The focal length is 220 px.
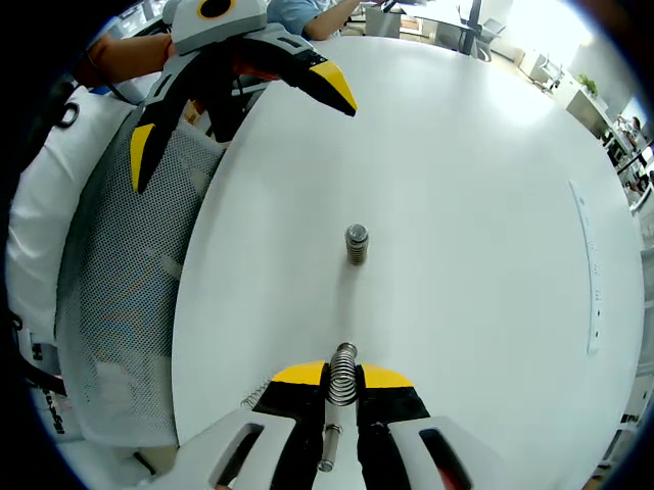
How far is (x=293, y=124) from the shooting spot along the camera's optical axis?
0.25m

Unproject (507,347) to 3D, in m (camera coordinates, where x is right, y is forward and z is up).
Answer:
(0.173, 0.156, -0.088)

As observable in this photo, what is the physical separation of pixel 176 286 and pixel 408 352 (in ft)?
0.92

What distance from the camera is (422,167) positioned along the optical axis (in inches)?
8.35

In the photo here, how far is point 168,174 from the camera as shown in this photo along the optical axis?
0.20m

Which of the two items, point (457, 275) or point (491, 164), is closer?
point (457, 275)

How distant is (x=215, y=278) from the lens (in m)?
0.20

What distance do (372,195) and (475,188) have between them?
0.12 meters

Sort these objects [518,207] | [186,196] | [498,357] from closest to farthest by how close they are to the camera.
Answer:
1. [498,357]
2. [518,207]
3. [186,196]

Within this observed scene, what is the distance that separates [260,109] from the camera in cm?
26.6

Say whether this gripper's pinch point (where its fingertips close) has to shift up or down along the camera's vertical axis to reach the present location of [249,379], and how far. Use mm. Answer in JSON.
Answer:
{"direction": "down", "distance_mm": 50}

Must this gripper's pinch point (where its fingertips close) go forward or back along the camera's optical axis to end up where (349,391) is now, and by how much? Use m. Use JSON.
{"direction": "back", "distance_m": 0.034}

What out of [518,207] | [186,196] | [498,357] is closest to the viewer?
[498,357]

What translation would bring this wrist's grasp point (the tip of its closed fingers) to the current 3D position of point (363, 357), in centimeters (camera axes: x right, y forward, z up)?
(1.9, 4.5, -2.0)

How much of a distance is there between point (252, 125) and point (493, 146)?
1.144 feet

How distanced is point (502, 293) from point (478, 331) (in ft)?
0.16

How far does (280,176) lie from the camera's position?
224 mm

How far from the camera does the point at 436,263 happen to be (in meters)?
0.18

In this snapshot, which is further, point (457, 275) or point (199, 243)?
point (199, 243)

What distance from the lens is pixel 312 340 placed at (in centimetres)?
17.8

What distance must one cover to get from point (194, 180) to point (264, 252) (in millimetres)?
156

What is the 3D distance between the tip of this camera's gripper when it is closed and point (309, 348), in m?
0.06

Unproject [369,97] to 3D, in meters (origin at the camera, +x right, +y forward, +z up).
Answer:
(0.049, 0.252, 0.243)

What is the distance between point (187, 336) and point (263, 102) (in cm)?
35.6

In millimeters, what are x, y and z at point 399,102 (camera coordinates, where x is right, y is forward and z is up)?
(92, 246, 232)

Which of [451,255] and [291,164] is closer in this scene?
[451,255]

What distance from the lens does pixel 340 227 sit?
0.20 metres
